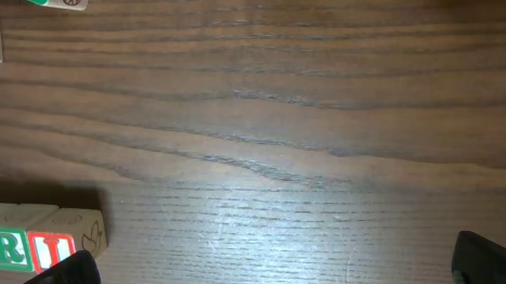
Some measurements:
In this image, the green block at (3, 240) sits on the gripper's left.
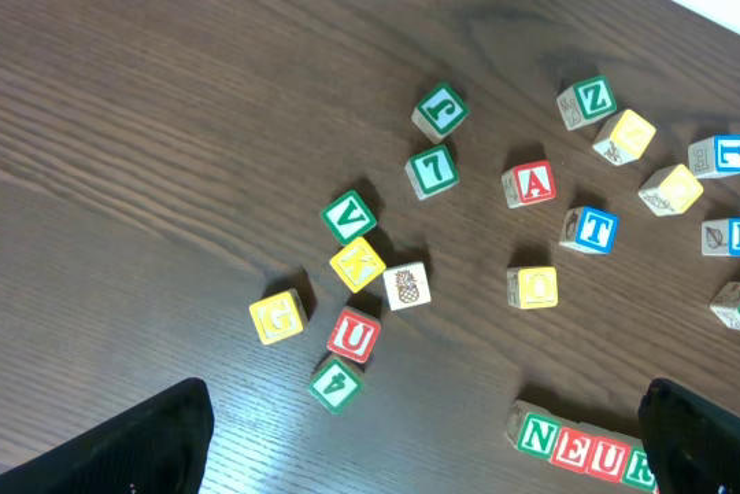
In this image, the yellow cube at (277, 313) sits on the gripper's left.
